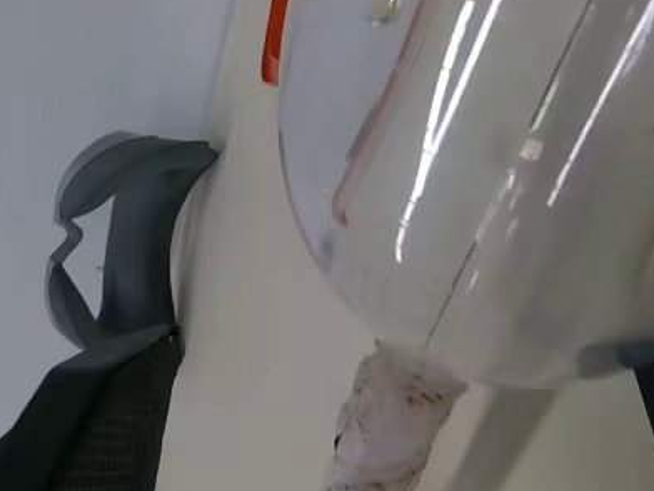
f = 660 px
**depth from camera for the surface at 392,378**
The range from the camera to the surface at 392,378 is 102 millimeters.

**Depth-wise, how much farther is the surface at 404,388 than the surface at 651,251?**
How much farther the surface at 404,388 is than the surface at 651,251 from the camera: 29 millimeters.

**I want to know how far the surface at 494,289 is from the camera.**
The camera sees the surface at 494,289 at a depth of 80 millimeters.

**Let me know the depth of the surface at 603,348.**
The surface at 603,348 is at a depth of 79 millimeters.

**need distance the surface at 417,413 to the surface at 603,348**
The vector from the surface at 417,413 to the surface at 603,348 has a length of 35 millimeters.

**farther from camera: the surface at 417,413 than the surface at 99,184? (Y/N)**
N

